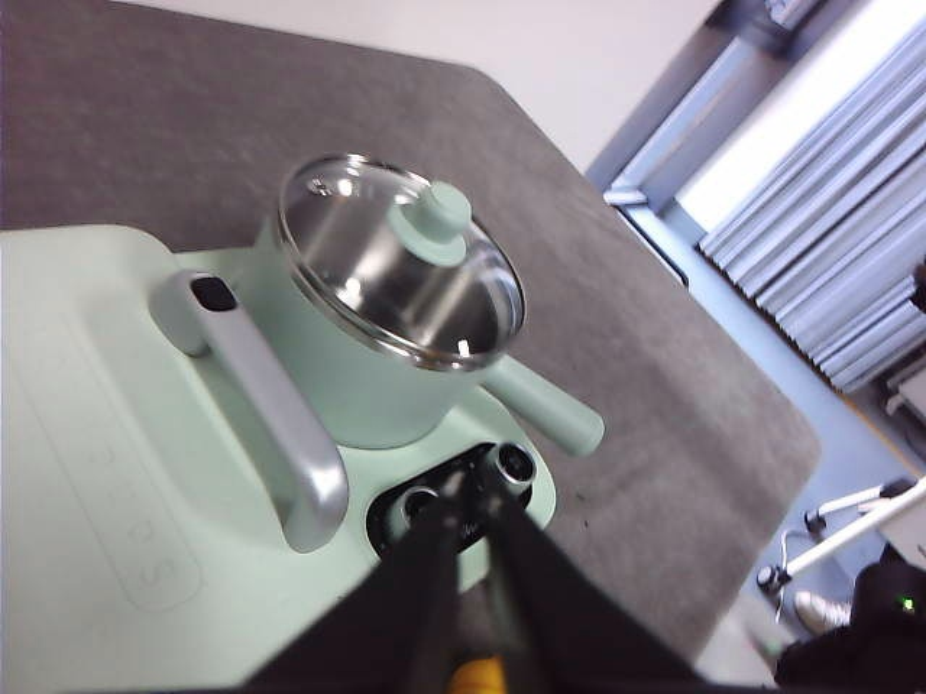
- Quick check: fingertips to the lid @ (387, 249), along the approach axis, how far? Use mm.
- Approximately 244 millimeters.
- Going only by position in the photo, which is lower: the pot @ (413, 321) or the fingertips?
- In the photo, the fingertips appear lower than the pot @ (413, 321).
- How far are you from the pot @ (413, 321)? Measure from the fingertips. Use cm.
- approx 21.5 centimeters
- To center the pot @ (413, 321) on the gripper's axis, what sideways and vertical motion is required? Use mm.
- Go 32 millimeters to the left and 33 millimeters down.
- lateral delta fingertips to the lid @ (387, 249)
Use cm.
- 4.8 centimeters to the left or so.
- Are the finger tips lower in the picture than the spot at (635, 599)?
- No.
